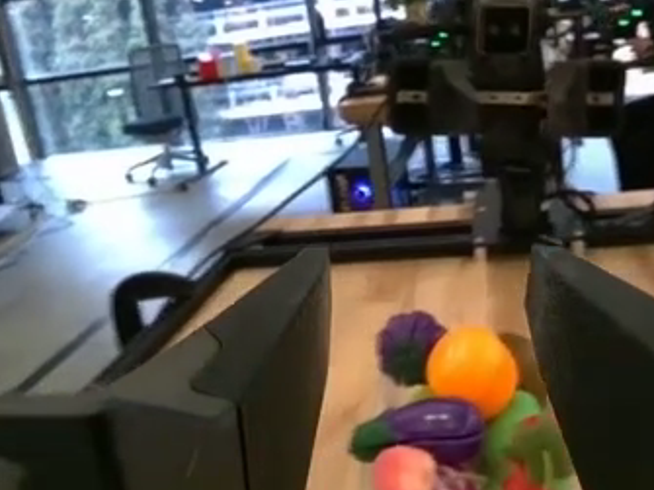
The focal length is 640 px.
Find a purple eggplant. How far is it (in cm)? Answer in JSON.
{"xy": [434, 426], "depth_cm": 34.2}
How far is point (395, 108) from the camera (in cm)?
52.5
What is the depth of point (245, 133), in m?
4.716
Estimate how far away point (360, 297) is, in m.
0.682
